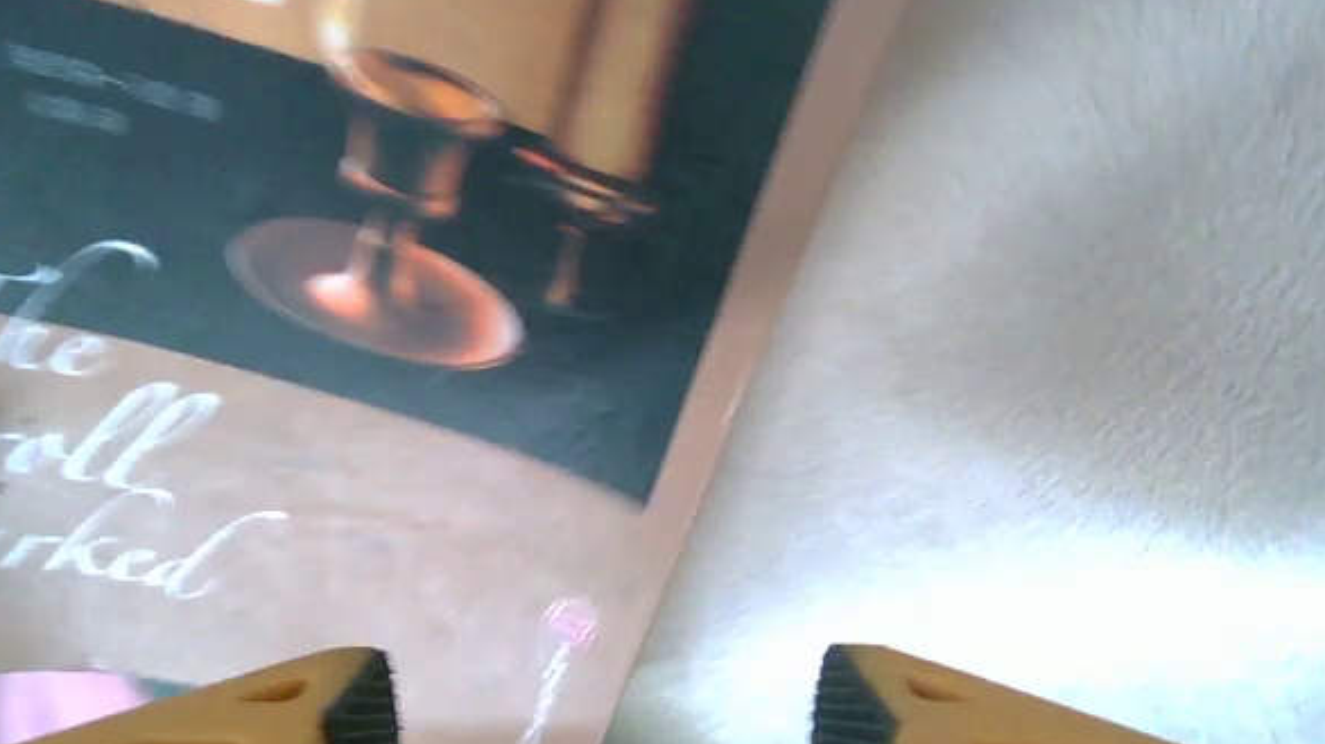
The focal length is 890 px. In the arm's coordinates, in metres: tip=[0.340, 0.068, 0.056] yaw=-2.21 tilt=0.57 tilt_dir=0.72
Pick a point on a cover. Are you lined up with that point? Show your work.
Cover: at (428, 462)
Where the gripper would land: (779, 502)
Gap right in the picture ≈ -0.045 m
Gap up in the picture ≈ 0.007 m
Picture right, in the arm's axes = (cos(yaw), sin(yaw)) = (cos(-2.21), sin(-2.21)) = (-0.597, -0.803)
Picture up, in the arm's axes = (-sin(yaw), cos(yaw)) = (0.803, -0.597)
Move = gap right * picture right + gap up * picture up = -0.045 * (-0.597, -0.803) + 0.007 * (0.803, -0.597) = (0.032, 0.032) m
New position = tip + move = (0.340, 0.068) + (0.032, 0.032) = (0.372, 0.100) m
Distance to move = sqrt(0.032^2 + 0.032^2) = 0.045 m
Lined up (within 0.02 m)? 0.045 >= 0.02, so no
